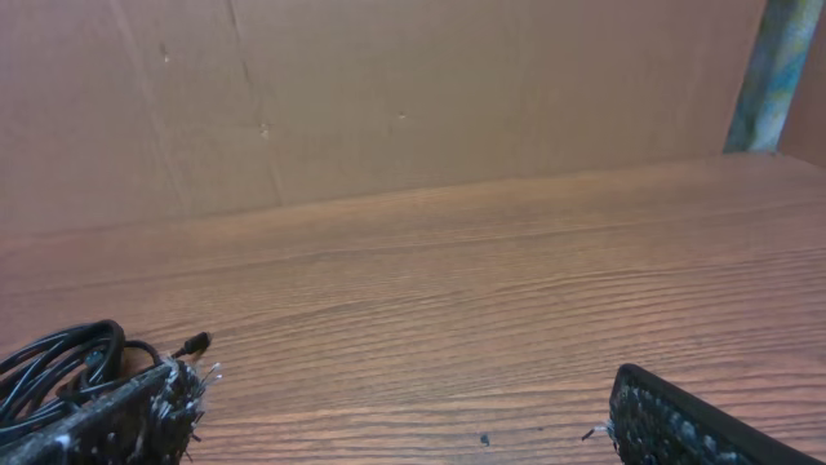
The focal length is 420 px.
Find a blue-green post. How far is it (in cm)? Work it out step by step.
Location: (775, 65)
Edge pixels: (747, 68), (797, 83)
Size in the image = √((797 − 747)² + (83 − 68)²) = 52 px
Actual size ≈ 7.1 cm
Distance = focal length × actual size ÷ size in the image = 420 × 7.1 ÷ 52 = 57.3 cm
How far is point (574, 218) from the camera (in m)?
0.498
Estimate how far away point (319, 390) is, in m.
0.313
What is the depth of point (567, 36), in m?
0.538
